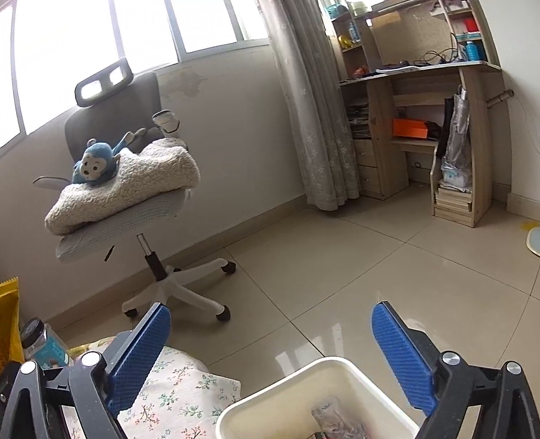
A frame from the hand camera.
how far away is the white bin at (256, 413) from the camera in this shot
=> 30.9 cm.
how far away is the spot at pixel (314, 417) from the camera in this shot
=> 36.5 cm.
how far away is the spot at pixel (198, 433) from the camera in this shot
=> 26.4 cm.
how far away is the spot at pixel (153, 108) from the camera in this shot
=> 93.2 cm.
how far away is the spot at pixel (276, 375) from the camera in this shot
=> 61.5 cm.
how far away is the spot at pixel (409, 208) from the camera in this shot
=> 123.2 cm.
